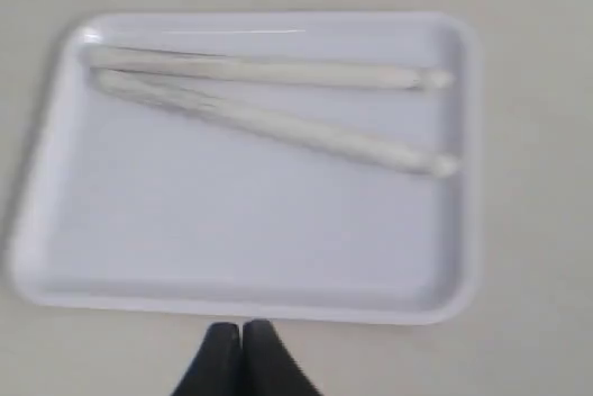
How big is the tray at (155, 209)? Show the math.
Physical size ~ 26.8 cm
Edges: (33, 162), (478, 169)
Size in the image = sqrt((478 - 33)**2 + (169 - 162)**2) = 445 px
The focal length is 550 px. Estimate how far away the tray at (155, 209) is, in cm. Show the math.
Distance = focal length * physical size / size in the image = 550 * 26.8 / 445 = 33.1 cm
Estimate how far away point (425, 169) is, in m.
0.331
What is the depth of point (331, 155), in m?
0.339
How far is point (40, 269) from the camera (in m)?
0.324
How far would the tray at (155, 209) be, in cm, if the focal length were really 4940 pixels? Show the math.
Distance = focal length * physical size / size in the image = 4940 * 26.8 / 445 = 297.5 cm
